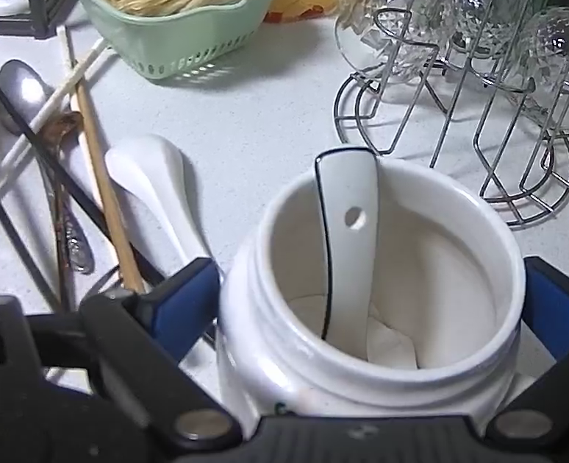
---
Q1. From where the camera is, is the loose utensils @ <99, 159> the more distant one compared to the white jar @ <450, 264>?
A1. Yes

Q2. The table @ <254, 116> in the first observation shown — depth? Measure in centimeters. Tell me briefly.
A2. Looks like 34.8 centimetres.

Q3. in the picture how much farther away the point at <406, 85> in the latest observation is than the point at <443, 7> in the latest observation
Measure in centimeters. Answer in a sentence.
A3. My estimate is 7.5 centimetres.

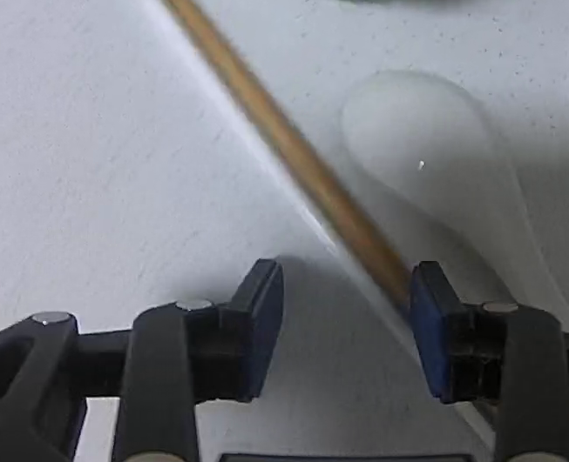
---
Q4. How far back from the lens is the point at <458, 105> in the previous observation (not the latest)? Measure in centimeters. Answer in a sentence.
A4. The point at <458, 105> in the previous observation (not the latest) sits about 36.9 centimetres away.

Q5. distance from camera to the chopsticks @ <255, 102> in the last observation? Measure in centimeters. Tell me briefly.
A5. Looks like 19.4 centimetres.

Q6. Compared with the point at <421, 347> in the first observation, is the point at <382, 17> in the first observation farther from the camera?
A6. Yes

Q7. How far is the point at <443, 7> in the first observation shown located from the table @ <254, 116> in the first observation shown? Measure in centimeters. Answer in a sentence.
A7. It comes to 13.9 centimetres.

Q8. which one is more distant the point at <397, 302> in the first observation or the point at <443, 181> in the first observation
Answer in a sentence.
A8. I think the point at <397, 302> in the first observation.

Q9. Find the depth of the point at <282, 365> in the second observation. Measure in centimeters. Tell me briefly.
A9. 17.8 centimetres from the camera.

